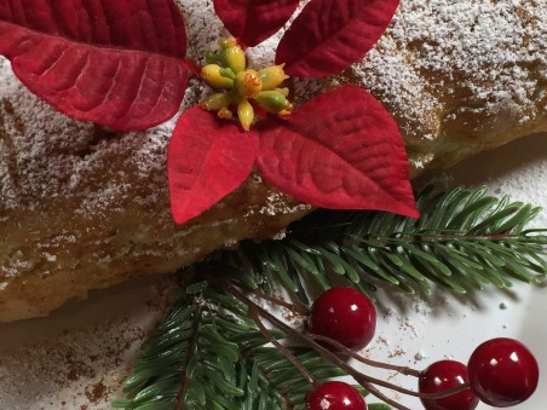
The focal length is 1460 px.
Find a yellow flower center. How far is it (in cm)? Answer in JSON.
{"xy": [242, 86], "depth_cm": 38.5}
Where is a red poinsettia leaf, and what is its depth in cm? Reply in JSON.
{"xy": [86, 40], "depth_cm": 37.9}
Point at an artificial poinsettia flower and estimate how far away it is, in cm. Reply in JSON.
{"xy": [248, 107], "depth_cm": 38.8}
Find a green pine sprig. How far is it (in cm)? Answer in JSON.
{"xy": [270, 382], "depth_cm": 42.3}
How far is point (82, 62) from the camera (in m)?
0.377
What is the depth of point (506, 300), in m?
0.453
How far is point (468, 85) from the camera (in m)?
0.423
